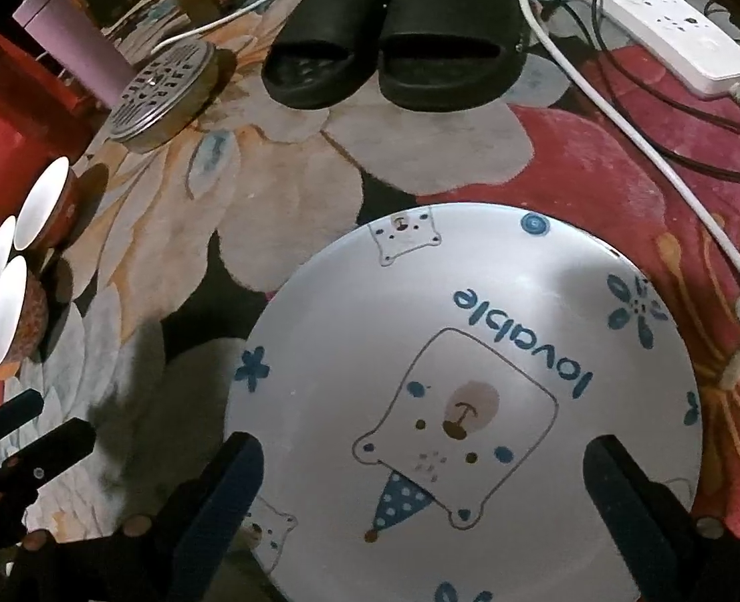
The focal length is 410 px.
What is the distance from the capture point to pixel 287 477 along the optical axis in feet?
0.516

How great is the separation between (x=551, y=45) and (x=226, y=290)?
0.929ft

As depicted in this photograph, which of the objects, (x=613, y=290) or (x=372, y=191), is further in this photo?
(x=372, y=191)

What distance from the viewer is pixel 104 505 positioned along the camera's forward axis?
23.8 cm

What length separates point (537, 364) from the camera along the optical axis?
16.1cm

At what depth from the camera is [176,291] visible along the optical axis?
273 mm

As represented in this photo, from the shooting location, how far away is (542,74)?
24.8 cm

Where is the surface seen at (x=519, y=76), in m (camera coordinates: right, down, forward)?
(0.103, -0.166, 0.252)

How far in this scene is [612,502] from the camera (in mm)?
79

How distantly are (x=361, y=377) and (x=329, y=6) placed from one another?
286 mm

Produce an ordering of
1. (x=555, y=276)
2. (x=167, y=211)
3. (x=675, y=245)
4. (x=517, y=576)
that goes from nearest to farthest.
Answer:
(x=517, y=576), (x=555, y=276), (x=675, y=245), (x=167, y=211)

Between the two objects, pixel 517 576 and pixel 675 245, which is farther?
pixel 675 245

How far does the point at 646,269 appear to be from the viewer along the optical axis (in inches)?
7.28

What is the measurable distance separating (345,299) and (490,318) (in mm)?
64

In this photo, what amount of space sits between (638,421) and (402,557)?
4.40 inches

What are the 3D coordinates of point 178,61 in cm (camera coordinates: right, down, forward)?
(-20.5, -25.0, 33.9)

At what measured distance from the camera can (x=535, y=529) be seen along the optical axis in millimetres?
135

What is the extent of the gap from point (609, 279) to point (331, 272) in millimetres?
116

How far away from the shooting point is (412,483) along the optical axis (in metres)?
0.154

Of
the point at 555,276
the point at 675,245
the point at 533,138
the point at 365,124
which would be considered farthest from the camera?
the point at 365,124

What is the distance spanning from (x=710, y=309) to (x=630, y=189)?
8.6 cm

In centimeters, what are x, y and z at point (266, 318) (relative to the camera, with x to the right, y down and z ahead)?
(-4.3, 0.7, 16.6)
